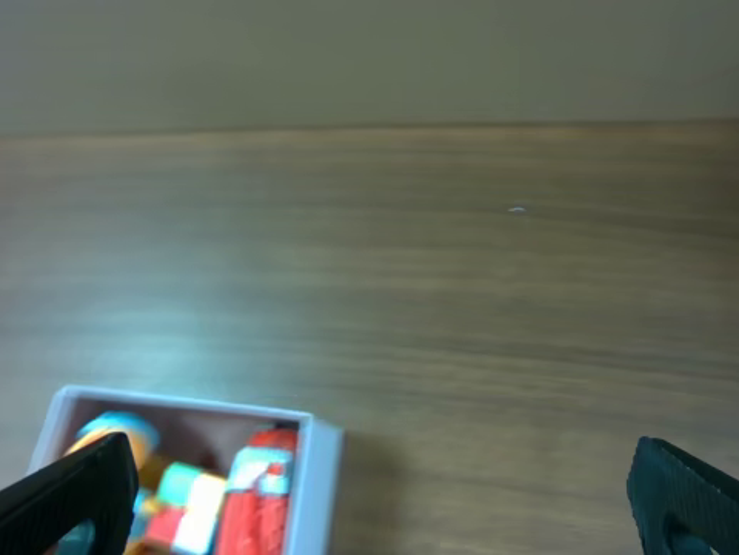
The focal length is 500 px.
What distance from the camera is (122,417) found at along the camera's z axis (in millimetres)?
375

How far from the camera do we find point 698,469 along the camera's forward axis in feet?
0.249

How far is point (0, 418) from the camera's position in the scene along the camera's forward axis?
0.468 m

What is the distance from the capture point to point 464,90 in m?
0.452

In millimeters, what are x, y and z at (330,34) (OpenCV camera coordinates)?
(-32, -201, 413)

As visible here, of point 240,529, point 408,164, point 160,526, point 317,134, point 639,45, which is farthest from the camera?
point 317,134

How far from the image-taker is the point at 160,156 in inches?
22.04

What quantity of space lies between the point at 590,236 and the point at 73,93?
538 mm

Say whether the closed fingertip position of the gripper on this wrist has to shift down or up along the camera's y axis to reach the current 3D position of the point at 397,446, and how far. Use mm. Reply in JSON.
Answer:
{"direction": "down", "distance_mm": 98}

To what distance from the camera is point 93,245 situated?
52.8 cm

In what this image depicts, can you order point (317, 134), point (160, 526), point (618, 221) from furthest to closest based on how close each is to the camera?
point (317, 134), point (618, 221), point (160, 526)

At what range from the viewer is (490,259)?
0.441 meters

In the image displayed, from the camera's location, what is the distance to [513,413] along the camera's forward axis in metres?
0.387

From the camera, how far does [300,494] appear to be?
0.308 metres

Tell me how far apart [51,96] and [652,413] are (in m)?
0.648

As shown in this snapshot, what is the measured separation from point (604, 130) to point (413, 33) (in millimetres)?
211

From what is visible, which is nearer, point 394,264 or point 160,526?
point 160,526

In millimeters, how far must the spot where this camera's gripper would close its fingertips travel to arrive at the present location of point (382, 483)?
316

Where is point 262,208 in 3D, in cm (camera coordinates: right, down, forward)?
(-10.7, -6.9, 50.8)

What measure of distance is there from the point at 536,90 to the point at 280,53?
0.229 meters

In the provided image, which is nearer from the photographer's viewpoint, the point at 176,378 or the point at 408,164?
the point at 176,378

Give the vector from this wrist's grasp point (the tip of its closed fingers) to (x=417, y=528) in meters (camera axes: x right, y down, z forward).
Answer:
(0.033, 0.151, 0.273)

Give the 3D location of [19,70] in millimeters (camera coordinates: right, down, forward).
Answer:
(-349, -207, 505)

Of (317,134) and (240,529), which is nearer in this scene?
(240,529)

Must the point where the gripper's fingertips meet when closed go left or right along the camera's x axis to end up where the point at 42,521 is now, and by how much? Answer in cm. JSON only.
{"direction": "left", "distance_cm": 4.9}

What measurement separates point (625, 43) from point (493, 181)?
15.3cm

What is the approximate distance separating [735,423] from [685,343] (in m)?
0.065
